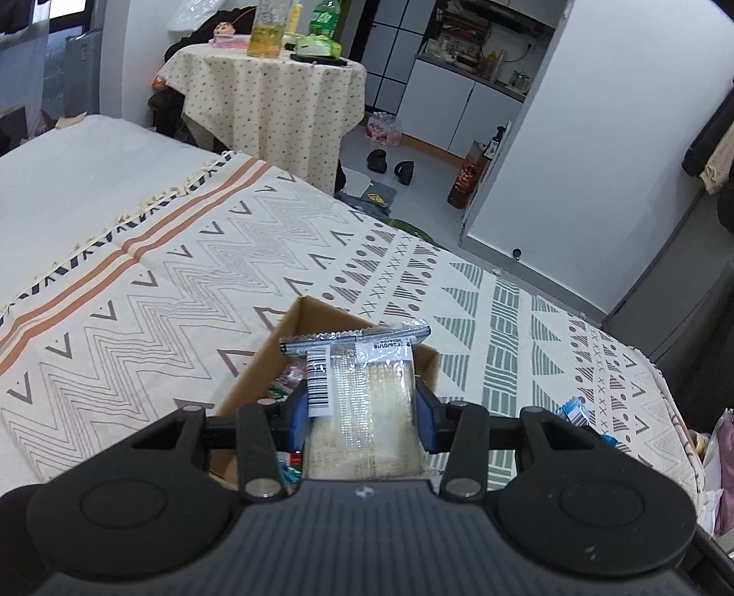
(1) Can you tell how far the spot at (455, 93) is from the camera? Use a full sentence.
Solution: The distance between the lens and the spot at (455, 93) is 2.09 m.
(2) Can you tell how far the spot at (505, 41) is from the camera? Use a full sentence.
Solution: The distance between the lens and the spot at (505, 41) is 2.00 m.
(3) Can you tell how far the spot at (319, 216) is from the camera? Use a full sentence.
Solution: The distance between the lens and the spot at (319, 216) is 0.63 m.
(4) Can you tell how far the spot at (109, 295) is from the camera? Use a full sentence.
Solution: The distance between the lens and the spot at (109, 295) is 0.37 m.
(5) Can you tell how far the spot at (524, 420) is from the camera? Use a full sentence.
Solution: The distance between the lens and the spot at (524, 420) is 0.09 m.
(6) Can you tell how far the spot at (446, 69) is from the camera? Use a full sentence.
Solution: The distance between the lens and the spot at (446, 69) is 1.99 m.
